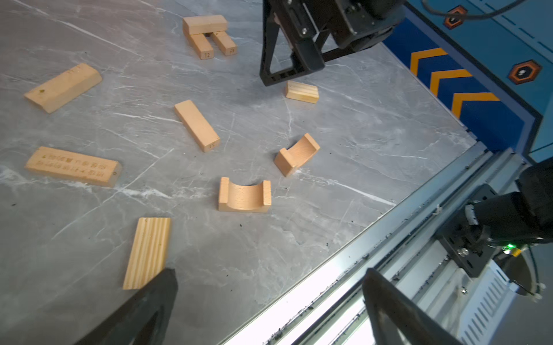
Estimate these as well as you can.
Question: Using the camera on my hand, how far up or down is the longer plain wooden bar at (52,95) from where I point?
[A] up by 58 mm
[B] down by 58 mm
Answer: [A]

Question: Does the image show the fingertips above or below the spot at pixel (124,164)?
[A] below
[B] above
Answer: [A]

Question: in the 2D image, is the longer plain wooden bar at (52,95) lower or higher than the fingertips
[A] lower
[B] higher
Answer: [B]

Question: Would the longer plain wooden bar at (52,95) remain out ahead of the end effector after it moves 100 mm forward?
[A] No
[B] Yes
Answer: [B]

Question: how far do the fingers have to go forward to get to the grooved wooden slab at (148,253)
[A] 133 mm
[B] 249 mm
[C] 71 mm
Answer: [C]

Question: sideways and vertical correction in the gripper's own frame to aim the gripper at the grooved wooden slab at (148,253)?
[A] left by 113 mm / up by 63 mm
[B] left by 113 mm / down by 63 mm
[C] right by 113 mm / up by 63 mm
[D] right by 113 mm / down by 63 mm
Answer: [B]

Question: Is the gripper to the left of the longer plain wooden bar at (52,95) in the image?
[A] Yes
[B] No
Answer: [B]

